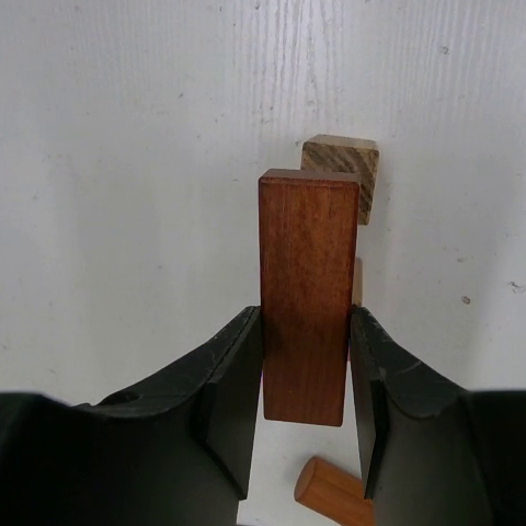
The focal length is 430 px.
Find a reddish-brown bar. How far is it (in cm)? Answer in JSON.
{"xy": [308, 208], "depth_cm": 12.1}
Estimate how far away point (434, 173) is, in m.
0.219
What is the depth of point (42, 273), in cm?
25.9
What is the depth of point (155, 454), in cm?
5.5
